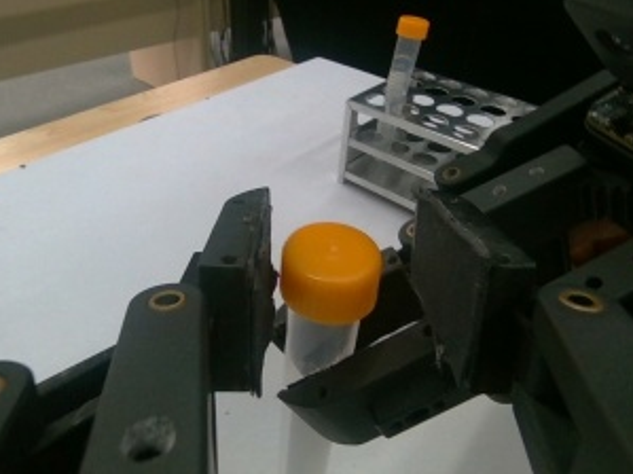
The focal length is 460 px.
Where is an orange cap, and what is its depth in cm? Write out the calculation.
Pixel: (331, 271)
Edge pixels: (320, 323), (339, 225)
Size in pixels = √((339 - 320)² + (323 - 225)²) = 100 px
Physical size ≈ 2.2 cm
Distance = focal length · physical size / size in pixels = 460 · 2.2 / 100 = 10.1 cm
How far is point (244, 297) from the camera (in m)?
0.08
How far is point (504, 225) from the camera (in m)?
0.12
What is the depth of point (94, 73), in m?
2.29
